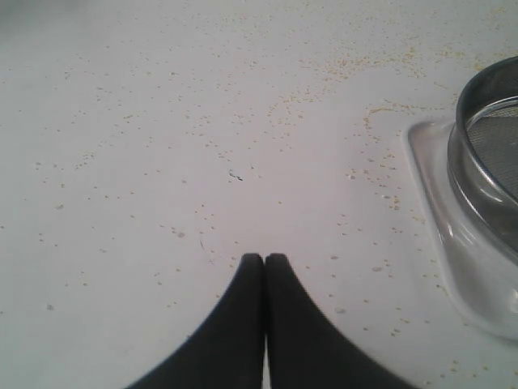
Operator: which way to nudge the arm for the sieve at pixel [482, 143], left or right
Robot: Should be right.
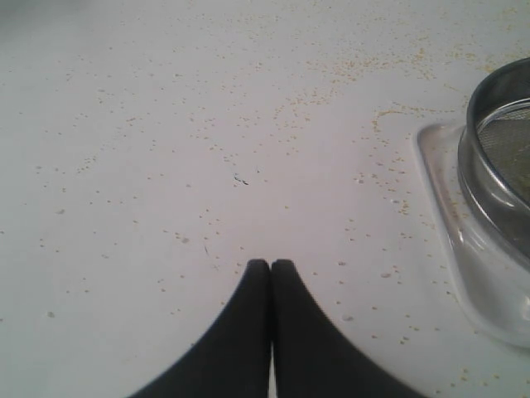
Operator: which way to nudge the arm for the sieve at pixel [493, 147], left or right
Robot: Should be right.
